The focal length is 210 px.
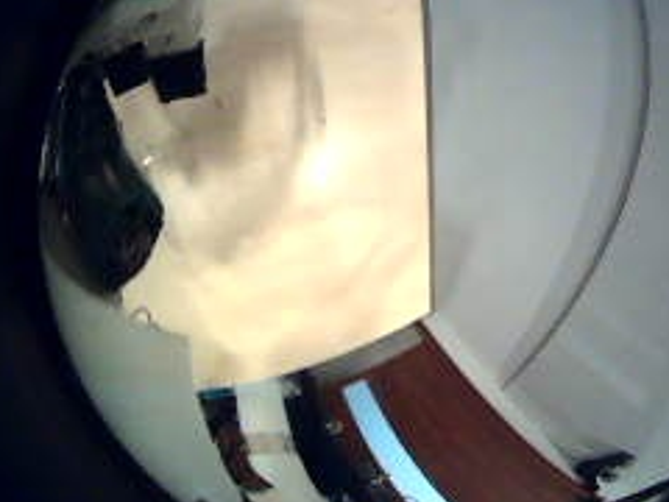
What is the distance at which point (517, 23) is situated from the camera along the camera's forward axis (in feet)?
0.577

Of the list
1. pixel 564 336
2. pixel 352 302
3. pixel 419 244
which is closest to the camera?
pixel 419 244

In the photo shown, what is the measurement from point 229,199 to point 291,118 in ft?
0.279

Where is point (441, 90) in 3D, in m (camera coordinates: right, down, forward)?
(0.384, -0.638, 0.594)

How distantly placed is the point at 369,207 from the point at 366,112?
3.65 inches

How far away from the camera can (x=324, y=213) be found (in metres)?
0.204

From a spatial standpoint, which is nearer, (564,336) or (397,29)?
(397,29)

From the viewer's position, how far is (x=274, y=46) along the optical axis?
0.115 metres

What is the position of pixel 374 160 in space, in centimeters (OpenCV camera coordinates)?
(3.4, -8.4, 18.1)

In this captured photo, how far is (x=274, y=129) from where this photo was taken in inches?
6.06

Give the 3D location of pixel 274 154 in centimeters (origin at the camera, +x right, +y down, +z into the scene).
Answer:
(-5.3, -7.4, 16.5)

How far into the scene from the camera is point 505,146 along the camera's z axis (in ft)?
1.394

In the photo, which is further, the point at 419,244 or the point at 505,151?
the point at 505,151

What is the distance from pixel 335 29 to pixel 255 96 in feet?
0.269

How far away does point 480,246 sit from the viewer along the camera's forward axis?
744 mm

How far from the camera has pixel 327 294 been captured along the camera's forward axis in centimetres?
26.4

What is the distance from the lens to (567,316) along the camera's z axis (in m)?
0.391

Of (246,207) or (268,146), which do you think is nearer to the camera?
(268,146)

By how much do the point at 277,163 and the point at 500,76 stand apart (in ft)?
2.160

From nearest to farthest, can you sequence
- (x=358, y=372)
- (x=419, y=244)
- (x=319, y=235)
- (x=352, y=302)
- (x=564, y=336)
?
(x=319, y=235) → (x=419, y=244) → (x=352, y=302) → (x=564, y=336) → (x=358, y=372)

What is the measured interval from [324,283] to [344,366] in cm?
161.4

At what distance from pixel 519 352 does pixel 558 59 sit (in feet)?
3.800

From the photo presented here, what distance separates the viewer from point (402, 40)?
0.382 ft
